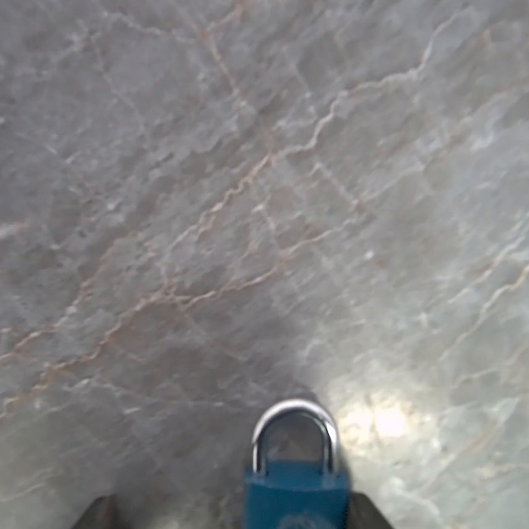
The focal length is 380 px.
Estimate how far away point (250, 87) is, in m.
0.083
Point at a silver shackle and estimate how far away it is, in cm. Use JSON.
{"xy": [285, 407], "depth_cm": 9.4}
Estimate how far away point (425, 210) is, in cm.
8.8
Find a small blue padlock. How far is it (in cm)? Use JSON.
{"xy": [296, 495], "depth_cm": 8.7}
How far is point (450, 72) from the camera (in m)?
0.083
